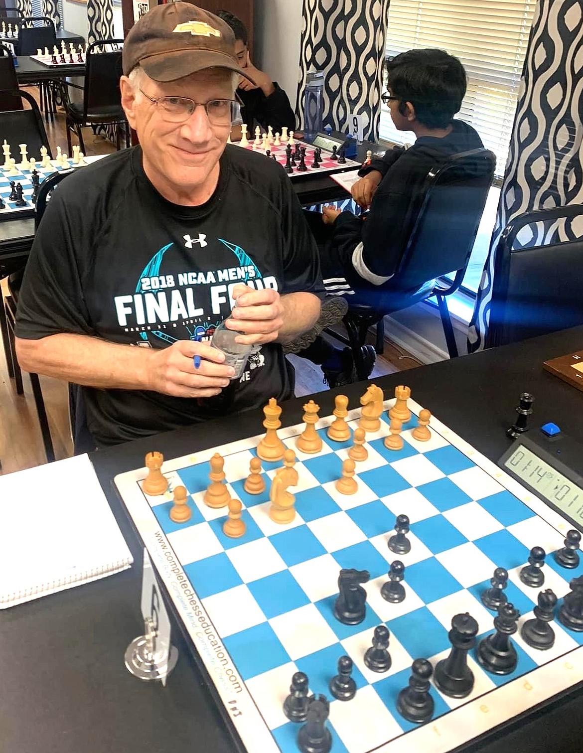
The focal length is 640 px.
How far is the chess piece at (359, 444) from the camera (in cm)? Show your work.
Edge pixels: (356, 428), (359, 462)
True size ~ 5.6 cm
Size in pixels = sqrt((359 - 356)**2 + (462 - 428)**2) = 34 px
Distance = focal length * true size / size in pixels = 640 * 5.6 / 34 = 105.4 cm
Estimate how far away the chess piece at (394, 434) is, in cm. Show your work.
Edge pixels: (393, 417), (393, 450)
True size ~ 5.7 cm
Size in pixels = 450 - 417 = 33 px
Distance = focal length * true size / size in pixels = 640 * 5.7 / 33 = 110.5 cm
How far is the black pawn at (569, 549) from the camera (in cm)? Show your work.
Edge pixels: (572, 529), (569, 569)
True size ~ 5.6 cm
Size in pixels = sqrt((572 - 569)**2 + (569 - 529)**2) = 40 px
Distance = focal length * true size / size in pixels = 640 * 5.6 / 40 = 89.6 cm
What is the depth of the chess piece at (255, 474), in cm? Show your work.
Edge pixels: (252, 457), (258, 494)
True size ~ 5.8 cm
Size in pixels = sqrt((258 - 252)**2 + (494 - 457)**2) = 37 px
Distance = focal length * true size / size in pixels = 640 * 5.8 / 37 = 100.3 cm
